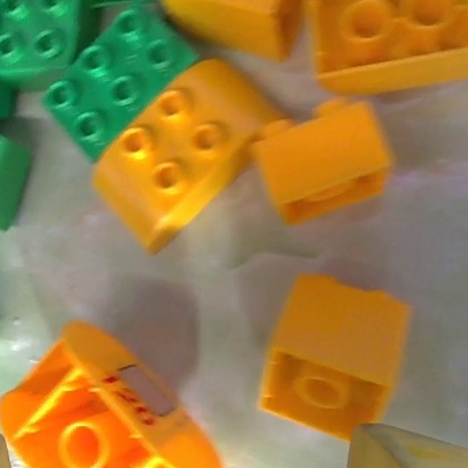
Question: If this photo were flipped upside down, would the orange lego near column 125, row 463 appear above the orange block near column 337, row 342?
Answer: Yes.

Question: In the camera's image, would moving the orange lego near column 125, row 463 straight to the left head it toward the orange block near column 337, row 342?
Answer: No.

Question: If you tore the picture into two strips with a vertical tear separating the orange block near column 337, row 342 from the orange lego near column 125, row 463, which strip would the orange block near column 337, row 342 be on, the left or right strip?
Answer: Right.

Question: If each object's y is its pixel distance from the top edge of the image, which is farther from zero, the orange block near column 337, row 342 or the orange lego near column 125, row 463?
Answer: The orange lego.

